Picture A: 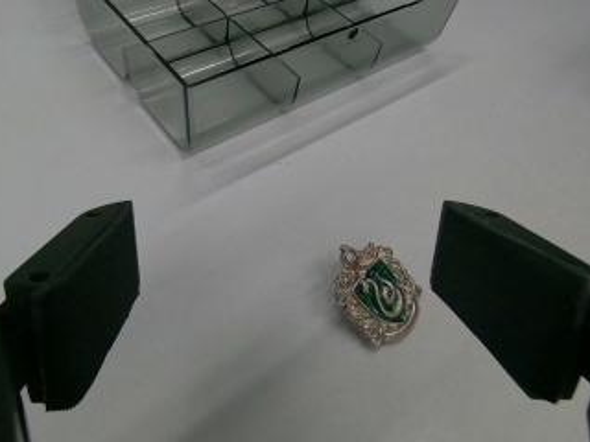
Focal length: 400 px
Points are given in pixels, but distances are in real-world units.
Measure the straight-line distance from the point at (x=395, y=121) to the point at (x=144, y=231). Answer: 146 mm
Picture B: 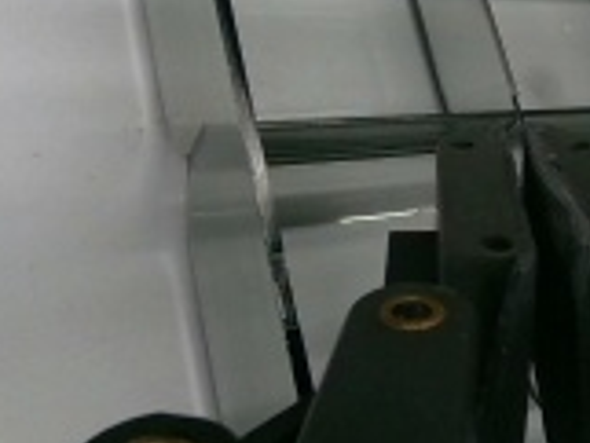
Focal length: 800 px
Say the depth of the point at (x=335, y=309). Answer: 152 mm
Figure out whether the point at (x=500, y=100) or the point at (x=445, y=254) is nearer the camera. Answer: the point at (x=445, y=254)
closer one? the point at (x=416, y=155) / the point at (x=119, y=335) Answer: the point at (x=119, y=335)
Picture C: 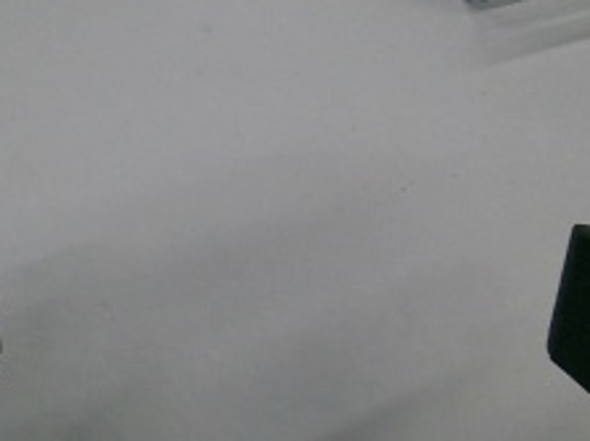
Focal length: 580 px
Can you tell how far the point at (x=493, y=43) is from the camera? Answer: 204 mm
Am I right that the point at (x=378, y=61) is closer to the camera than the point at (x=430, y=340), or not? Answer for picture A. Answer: no
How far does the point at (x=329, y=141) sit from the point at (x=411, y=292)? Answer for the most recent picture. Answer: 49 mm
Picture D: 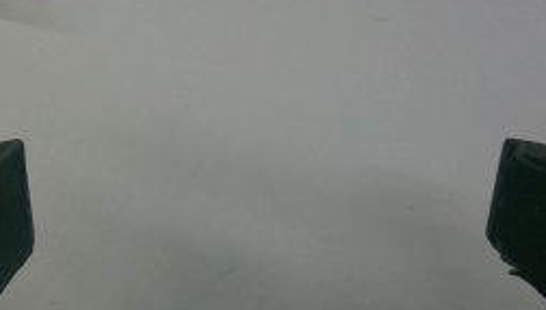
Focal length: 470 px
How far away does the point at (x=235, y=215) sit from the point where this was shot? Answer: 134 mm
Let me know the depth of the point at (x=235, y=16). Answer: 179 mm
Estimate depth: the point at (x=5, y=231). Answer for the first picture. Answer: 151 mm
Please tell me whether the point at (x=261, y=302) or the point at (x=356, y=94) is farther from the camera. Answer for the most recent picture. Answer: the point at (x=356, y=94)
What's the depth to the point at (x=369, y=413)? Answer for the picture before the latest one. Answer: 123 mm
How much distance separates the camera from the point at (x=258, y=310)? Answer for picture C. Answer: 131 mm
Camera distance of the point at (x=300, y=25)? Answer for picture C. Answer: 191 mm
